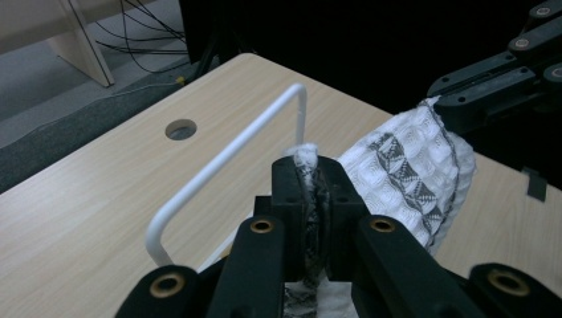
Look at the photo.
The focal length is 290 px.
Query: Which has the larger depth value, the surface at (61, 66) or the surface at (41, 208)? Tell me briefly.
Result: The surface at (61, 66).
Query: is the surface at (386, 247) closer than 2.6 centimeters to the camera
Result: no
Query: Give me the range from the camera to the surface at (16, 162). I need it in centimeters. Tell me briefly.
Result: 118 centimeters from the camera.
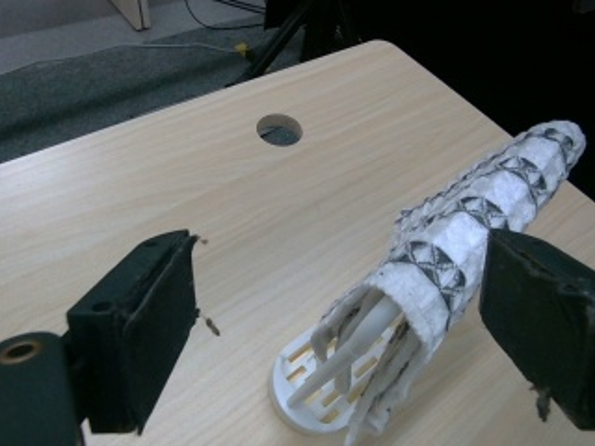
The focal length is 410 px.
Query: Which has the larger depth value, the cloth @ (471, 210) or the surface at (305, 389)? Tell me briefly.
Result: The surface at (305, 389).
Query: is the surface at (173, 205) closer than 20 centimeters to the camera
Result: no
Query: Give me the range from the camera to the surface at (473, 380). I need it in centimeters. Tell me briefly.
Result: 31 centimeters from the camera.
